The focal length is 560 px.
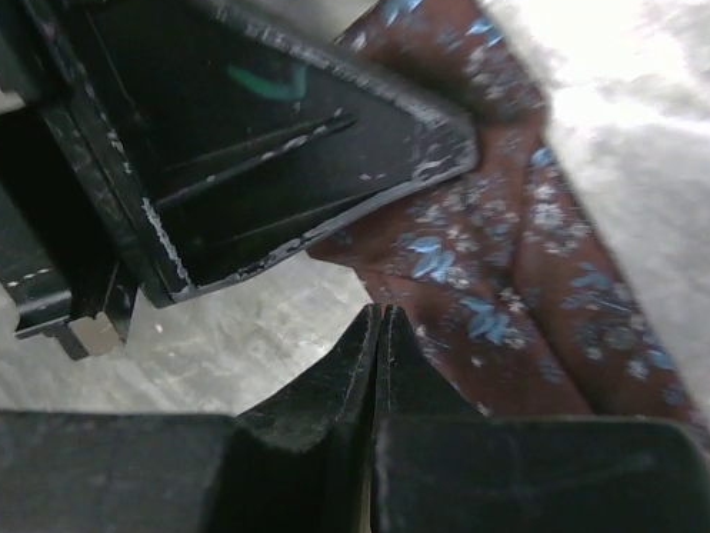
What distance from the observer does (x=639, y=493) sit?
0.098 feet

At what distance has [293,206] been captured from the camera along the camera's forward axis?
13.8 cm

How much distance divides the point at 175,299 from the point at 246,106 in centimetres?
4.5

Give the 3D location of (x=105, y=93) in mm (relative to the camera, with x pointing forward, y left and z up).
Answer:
(104, 45, 31)

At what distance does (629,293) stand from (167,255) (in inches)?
4.63

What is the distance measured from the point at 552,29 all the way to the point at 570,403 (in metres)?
0.103

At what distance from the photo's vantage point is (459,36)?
13.6cm

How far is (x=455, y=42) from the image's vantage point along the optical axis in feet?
0.450

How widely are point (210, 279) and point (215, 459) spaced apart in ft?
0.320

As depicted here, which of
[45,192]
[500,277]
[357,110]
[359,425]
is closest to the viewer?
[359,425]

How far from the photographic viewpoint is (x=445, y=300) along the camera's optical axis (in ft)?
0.554

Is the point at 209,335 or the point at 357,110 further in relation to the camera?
the point at 209,335

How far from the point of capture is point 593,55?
5.44 inches

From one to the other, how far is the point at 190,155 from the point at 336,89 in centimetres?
3.5

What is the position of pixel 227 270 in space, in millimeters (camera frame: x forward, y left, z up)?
(130, 29, -1)

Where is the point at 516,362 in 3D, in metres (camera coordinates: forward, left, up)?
(0.162, -0.047, -0.028)

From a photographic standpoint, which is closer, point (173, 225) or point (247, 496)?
point (247, 496)

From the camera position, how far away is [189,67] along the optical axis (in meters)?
0.113

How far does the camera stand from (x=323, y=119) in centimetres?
12.8

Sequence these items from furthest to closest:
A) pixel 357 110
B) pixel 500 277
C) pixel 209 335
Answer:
pixel 209 335 → pixel 500 277 → pixel 357 110

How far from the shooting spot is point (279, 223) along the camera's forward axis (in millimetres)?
138

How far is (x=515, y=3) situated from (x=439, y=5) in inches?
0.94

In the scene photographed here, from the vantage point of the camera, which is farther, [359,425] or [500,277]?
[500,277]
